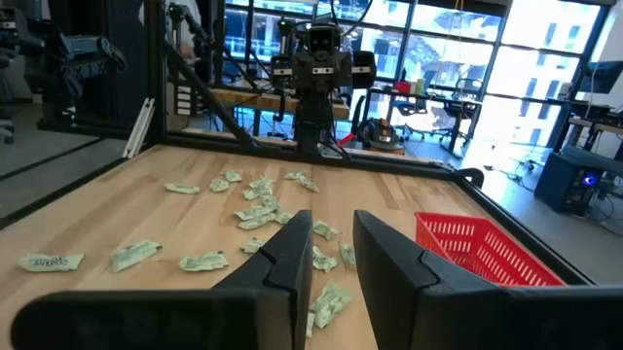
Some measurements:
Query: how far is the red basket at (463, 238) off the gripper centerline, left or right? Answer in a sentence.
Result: Laterally, the red basket at (463, 238) lies away from the gripper tips by 20.9 centimetres right.
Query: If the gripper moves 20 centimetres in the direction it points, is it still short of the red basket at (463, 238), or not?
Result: Yes.
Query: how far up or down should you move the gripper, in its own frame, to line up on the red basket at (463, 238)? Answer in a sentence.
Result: The up/down offset of the red basket at (463, 238) from the tool axis, in the tool frame, is 18.8 centimetres down.
